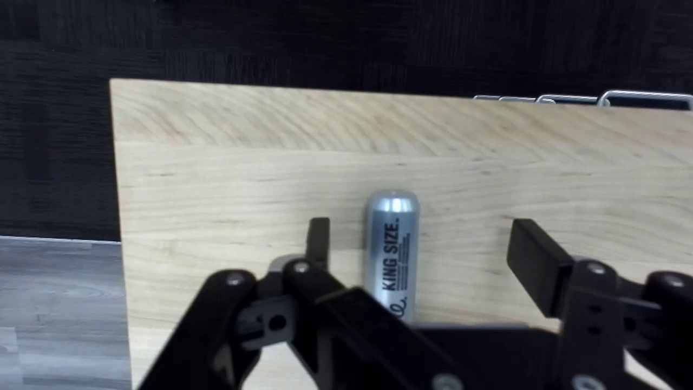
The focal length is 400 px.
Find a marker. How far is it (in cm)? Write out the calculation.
Position in the image: (392, 249)
Opposite edges: (364, 255), (417, 257)
Size in pixels = sqrt((417 - 364)**2 + (257 - 255)**2) = 53 px
Real size ~ 2.1 cm
Distance from the camera = focal length * real size / size in pixels = 400 * 2.1 / 53 = 15.8 cm
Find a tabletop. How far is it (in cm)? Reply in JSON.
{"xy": [228, 200], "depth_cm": 16.8}
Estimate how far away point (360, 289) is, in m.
0.10
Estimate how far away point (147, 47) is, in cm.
94.3
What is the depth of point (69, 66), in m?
0.94
